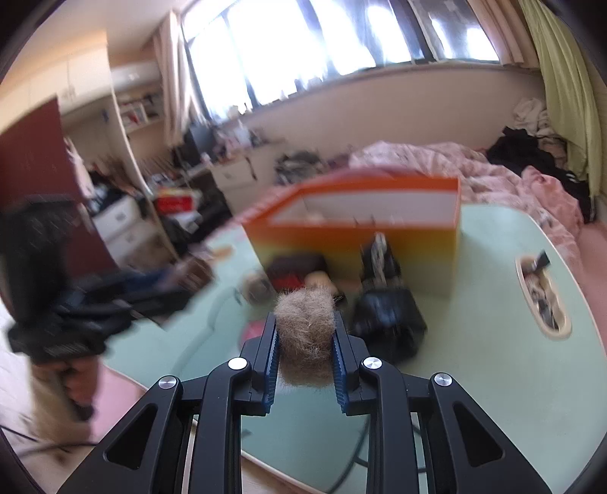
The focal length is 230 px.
(1) Work out how far the tan fuzzy fur ball at (305, 334) is from the camera's viewpoint.
[A] 33 mm
[B] 58 mm
[C] 103 mm
Solution: C
(2) Estimate the true distance between the black glossy bag at (386, 319) and the dark red gift box at (296, 274).
[A] 105 mm
[B] 63 mm
Solution: A
(3) Less than 700 mm from the camera: is that where point (360, 80) is?
[A] No
[B] Yes
Solution: A
(4) Looking at this photo, would you say the black glossy bag at (386, 319) is nearer to the camera than the dark red gift box at (296, 274)?
[A] No
[B] Yes
Solution: B
(5) is point (351, 367) further away than 49 mm from cam
[A] Yes
[B] No
Solution: A
